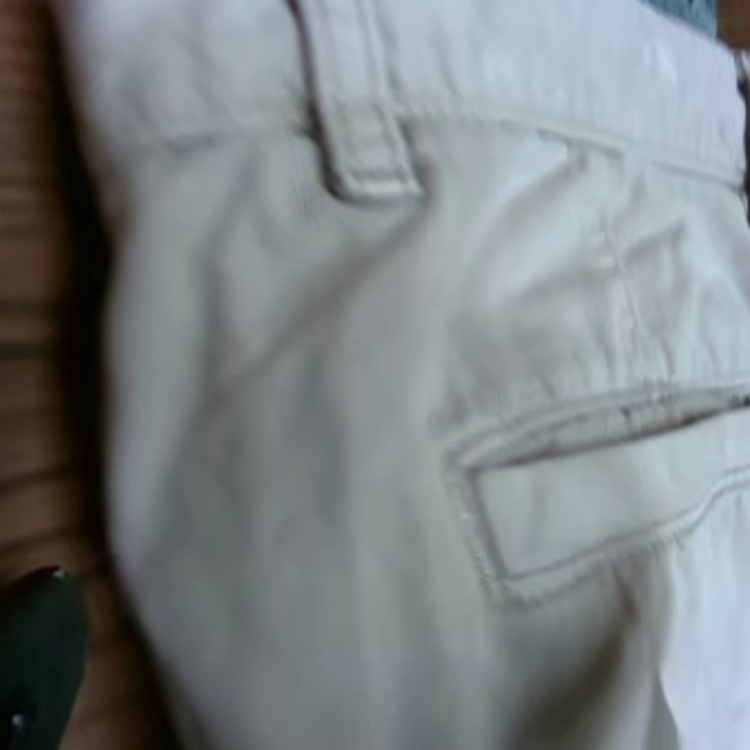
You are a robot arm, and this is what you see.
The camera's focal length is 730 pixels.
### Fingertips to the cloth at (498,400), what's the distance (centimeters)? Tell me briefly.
Distance from the fingertips to the cloth at (498,400): 3.3 cm.

